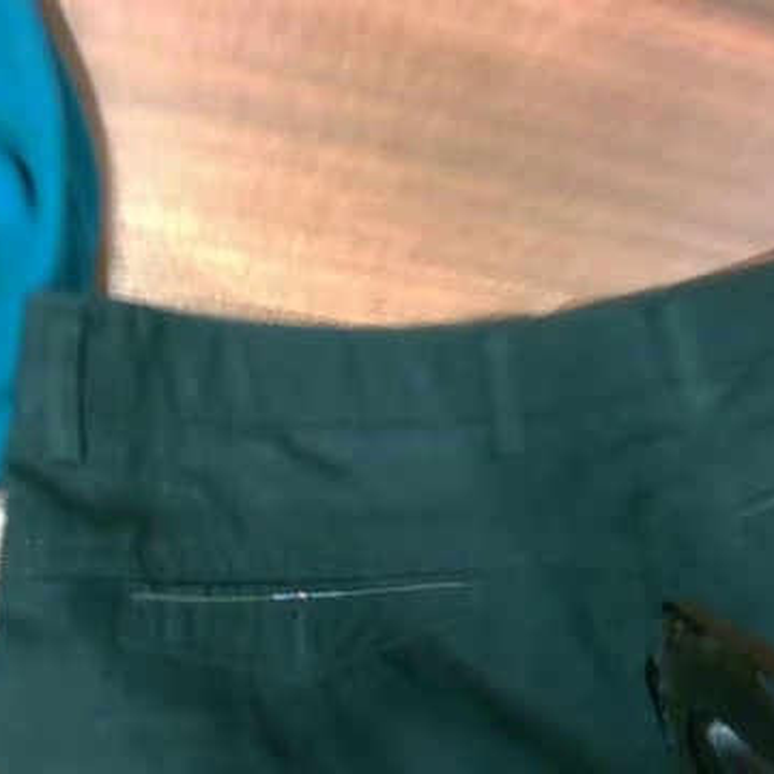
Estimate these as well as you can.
**From the tips of the fingers, how far is it to the fabric at (364, 529)?
A: 2 cm B: 4 cm C: 8 cm D: 18 cm**
D

